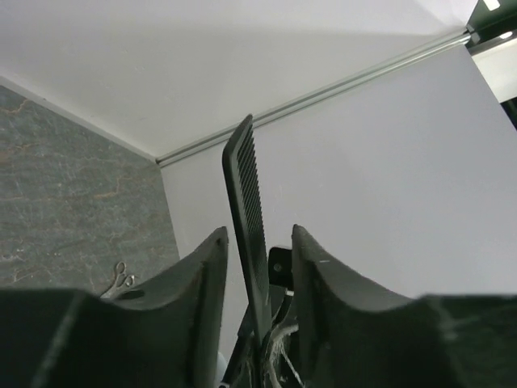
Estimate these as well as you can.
Please report the left/right offset of the slim black plastic comb at (239,167) from the gripper. Give it in mm. Roughly is fine. Just the number. Positive means right.
=> -6
